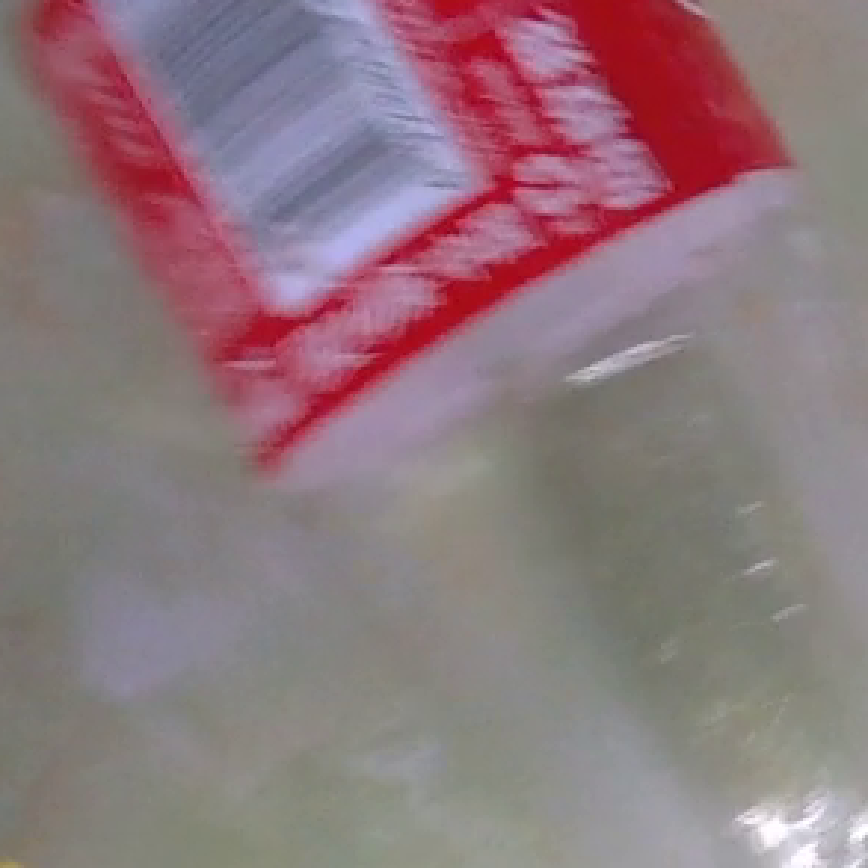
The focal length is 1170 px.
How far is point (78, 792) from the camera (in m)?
0.145
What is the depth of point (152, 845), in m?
0.145
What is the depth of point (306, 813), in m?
0.147
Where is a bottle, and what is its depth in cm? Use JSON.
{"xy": [434, 149], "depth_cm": 9.4}
